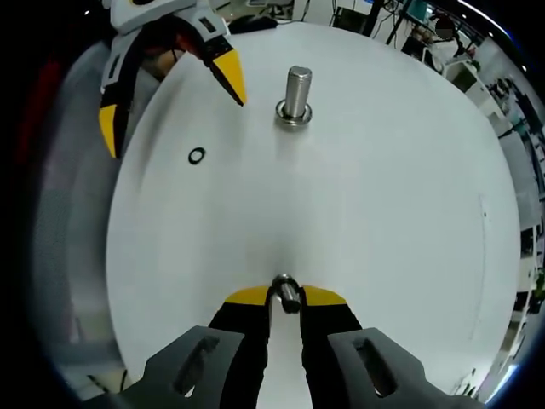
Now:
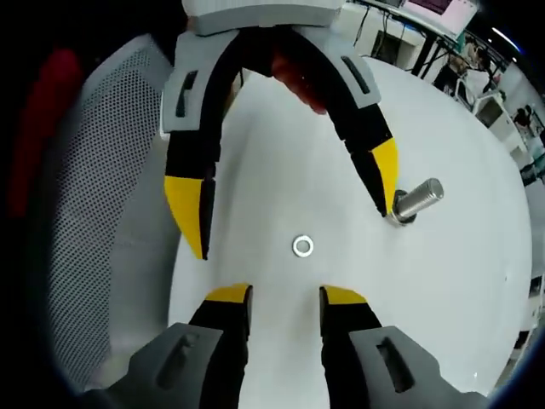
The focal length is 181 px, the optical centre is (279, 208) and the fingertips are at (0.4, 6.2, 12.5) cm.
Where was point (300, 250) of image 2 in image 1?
[194, 159]
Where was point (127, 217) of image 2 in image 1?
[85, 168]
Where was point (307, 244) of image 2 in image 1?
[200, 154]
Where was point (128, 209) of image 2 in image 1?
[86, 159]
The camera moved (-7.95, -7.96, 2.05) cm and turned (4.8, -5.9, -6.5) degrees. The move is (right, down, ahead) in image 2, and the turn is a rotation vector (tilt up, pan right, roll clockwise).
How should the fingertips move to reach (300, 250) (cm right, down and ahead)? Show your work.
Match in image 1: (194, 159)
Lens distortion: too large to triangulate
Depth ≈ 15.4 cm
Right of the camera = (x - centre x) × depth / focal length = (300 - 279) × 15.4 / 181 = 1.8 cm
Down from the camera = (y - centre y) × depth / focal length = (250 - 208) × 15.4 / 181 = 3.6 cm
From the fingertips = (right, down, depth) - fingertips = (1.8, 3.6, 15.4) - (0.4, 6.2, 12.5) = (1.4, -2.6, 2.9) cm
Between the fingers? no
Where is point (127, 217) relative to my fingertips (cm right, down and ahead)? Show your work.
Match in image 1: (85, 168)
Lens distortion: too large to triangulate
Depth ≈ 13.7 cm
Right of the camera ≈ -15.6 cm
Down from the camera ≈ 0.9 cm
From the fingertips = (right, down, depth) - fingertips = (-15.6, 0.9, 13.7) - (0.4, 6.2, 12.5) = (-16.0, -5.3, 1.2) cm
Between the fingers? no
